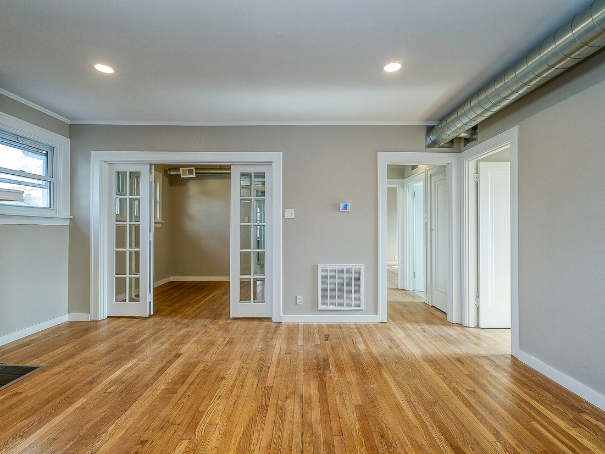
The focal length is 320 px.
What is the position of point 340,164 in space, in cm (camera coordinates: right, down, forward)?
(49, -81, 413)

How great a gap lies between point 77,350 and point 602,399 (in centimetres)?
423

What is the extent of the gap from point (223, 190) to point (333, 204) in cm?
378

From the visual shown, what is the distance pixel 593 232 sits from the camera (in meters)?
2.20

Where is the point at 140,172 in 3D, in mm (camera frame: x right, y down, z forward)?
(-2173, -725, 4252)

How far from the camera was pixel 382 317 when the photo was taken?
13.4 feet

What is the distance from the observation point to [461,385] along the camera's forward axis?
2.42m

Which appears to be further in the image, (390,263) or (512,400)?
(390,263)

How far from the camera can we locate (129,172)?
4.26 meters

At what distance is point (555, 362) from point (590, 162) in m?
1.52

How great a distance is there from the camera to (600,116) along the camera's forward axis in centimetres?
214

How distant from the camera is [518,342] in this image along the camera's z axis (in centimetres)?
294

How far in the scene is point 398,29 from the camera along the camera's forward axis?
7.25 feet

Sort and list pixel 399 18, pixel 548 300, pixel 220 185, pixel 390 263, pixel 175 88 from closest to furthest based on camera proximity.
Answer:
pixel 399 18, pixel 548 300, pixel 175 88, pixel 220 185, pixel 390 263

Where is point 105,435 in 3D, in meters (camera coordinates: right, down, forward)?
(-1.12, 1.18, 1.80)

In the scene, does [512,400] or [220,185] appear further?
[220,185]

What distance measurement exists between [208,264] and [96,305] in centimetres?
312

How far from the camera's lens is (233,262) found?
426 centimetres

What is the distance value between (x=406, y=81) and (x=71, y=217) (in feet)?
14.0

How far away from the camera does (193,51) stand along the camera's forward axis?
2.48 meters

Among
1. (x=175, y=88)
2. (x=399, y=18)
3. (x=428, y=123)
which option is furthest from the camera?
(x=428, y=123)

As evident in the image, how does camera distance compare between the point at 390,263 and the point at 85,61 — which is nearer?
the point at 85,61

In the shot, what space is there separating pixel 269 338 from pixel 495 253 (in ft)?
9.29
